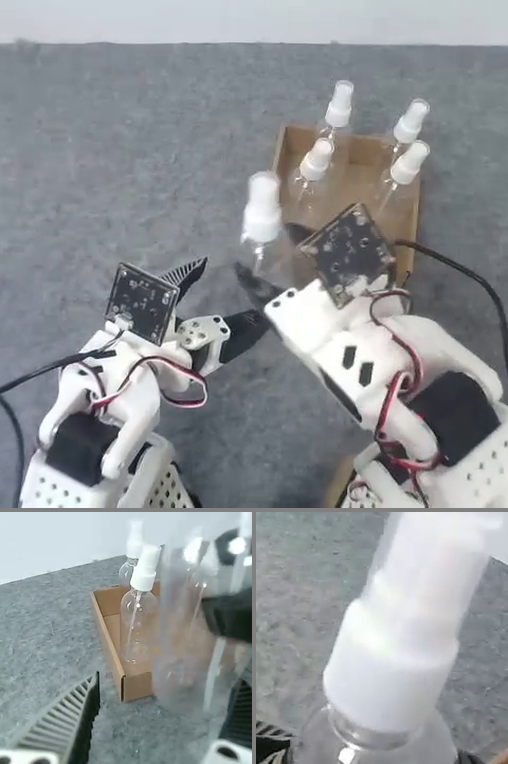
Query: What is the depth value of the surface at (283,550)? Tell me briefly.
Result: It's about 53 centimetres away.
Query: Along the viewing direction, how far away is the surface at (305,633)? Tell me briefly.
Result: Roughly 44 centimetres.
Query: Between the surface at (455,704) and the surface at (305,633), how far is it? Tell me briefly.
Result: Roughly 15 centimetres in a straight line.
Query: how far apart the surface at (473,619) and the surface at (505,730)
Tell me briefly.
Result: ~14 centimetres
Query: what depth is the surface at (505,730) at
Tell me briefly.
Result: I'd estimate 38 centimetres.
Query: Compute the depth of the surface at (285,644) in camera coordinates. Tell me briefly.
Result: 43 centimetres from the camera.
